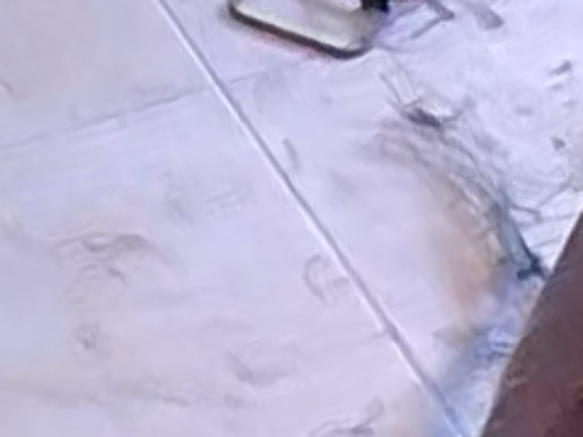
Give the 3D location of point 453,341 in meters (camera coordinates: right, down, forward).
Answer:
(0.112, 0.085, 1.029)

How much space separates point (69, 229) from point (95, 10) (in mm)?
242

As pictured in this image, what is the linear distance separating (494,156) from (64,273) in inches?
13.09

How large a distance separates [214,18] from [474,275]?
1.210ft

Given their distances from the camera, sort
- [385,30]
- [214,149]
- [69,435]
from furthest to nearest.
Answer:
[385,30], [214,149], [69,435]

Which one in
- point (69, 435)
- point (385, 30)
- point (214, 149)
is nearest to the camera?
point (69, 435)

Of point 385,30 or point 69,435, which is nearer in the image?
point 69,435

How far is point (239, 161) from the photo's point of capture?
1166 mm

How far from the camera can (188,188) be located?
3.762ft

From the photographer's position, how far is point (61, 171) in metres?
1.136

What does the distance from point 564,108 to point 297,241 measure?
24.7cm

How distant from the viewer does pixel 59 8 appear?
124.9 centimetres

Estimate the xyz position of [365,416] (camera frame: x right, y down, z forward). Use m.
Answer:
(0.049, 0.130, 0.984)

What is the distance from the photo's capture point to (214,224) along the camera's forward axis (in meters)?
1.125

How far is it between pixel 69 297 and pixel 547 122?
0.390 meters

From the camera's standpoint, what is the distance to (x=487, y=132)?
1.165m

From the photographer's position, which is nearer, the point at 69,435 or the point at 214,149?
the point at 69,435

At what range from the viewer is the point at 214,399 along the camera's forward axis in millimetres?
1011

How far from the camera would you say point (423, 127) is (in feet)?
3.857

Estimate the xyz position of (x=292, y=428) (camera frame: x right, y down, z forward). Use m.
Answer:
(0.001, 0.137, 0.983)

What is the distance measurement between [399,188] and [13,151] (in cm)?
28.8

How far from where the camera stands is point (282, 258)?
3.578 ft
